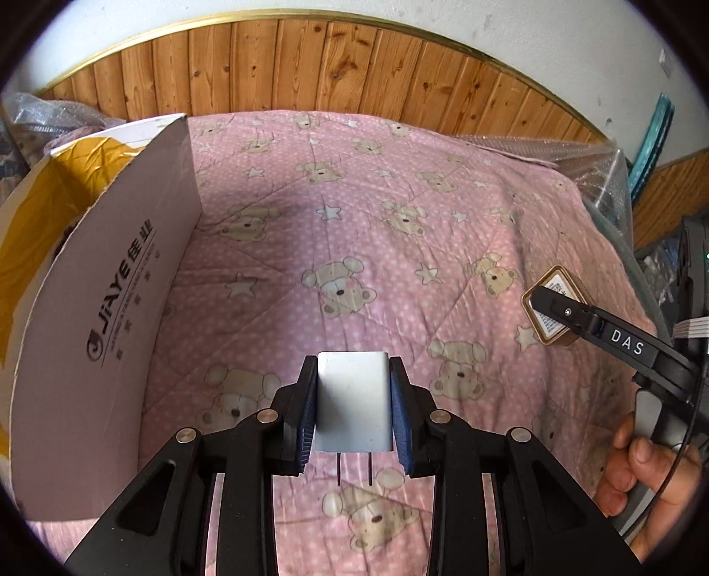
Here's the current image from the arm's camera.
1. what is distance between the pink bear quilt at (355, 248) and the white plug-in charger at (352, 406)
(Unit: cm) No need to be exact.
19 cm
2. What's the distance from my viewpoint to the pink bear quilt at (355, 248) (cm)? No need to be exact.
27 cm
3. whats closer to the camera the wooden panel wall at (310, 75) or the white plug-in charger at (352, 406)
the white plug-in charger
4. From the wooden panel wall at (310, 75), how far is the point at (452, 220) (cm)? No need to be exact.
40 cm
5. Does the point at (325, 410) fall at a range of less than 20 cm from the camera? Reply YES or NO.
YES
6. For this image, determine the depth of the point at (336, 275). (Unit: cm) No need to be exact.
25 cm
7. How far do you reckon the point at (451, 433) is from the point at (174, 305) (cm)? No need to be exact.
23 cm
